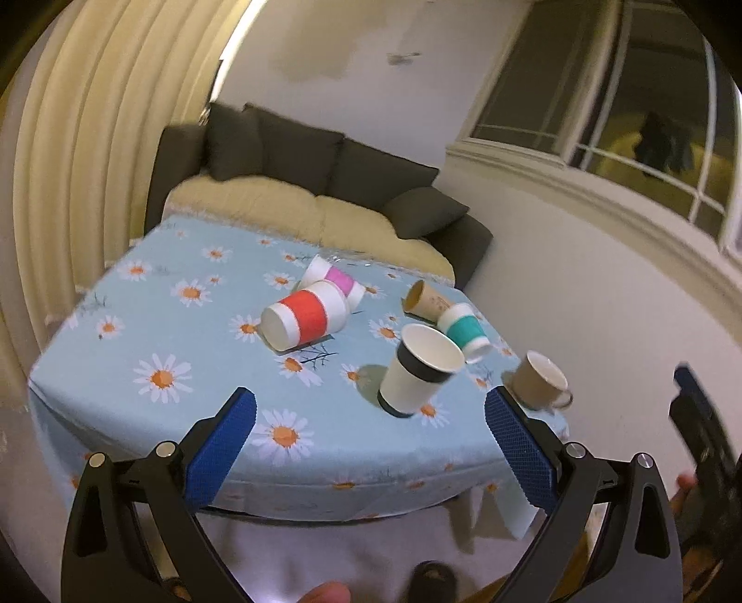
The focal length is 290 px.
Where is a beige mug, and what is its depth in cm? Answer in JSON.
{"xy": [539, 384], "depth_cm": 40.4}
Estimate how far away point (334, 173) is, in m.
1.324
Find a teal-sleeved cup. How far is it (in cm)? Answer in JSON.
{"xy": [459, 325], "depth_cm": 48.2}
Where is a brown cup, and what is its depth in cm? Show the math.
Pixel: (423, 302)
Endpoints: (415, 315), (436, 290)
Apparent size = sqrt((436 - 415)^2 + (315 - 290)^2) = 33 px
True size: about 6.1 cm
Distance = focal length * true size / apparent size = 290 * 6.1 / 33 = 53.6 cm
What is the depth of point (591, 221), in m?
0.691
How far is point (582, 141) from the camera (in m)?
0.728
